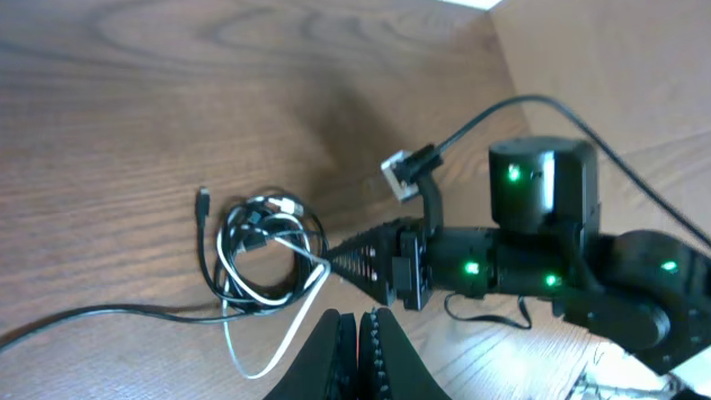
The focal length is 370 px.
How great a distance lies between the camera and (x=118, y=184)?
31.1cm

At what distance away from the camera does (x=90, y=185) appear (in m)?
0.30

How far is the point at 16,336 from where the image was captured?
0.25m

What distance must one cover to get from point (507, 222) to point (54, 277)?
0.34 meters

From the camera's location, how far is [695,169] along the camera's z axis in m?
0.63

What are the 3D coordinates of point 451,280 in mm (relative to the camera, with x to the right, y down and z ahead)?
(77, 64, 293)

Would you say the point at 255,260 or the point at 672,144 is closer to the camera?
the point at 255,260

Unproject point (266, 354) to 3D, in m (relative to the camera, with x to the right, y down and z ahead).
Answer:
(-0.087, 0.150, 0.356)

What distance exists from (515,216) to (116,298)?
31.2 cm

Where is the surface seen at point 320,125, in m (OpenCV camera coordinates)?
(-0.044, -0.093, 0.460)

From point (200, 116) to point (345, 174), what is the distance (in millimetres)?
181

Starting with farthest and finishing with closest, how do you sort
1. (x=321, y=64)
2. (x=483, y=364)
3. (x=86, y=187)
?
(x=483, y=364) > (x=321, y=64) > (x=86, y=187)

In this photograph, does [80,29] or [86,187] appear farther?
[80,29]

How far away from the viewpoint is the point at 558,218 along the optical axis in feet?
0.80

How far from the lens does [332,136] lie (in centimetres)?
46.9

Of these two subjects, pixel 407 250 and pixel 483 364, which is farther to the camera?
pixel 483 364

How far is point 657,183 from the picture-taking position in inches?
26.56

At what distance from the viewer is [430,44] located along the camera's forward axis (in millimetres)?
660

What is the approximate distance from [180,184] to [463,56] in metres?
0.60

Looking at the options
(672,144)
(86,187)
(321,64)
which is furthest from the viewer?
(672,144)

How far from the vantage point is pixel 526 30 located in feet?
2.57

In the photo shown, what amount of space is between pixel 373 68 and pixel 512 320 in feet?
1.56

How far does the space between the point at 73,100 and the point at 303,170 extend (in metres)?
0.22
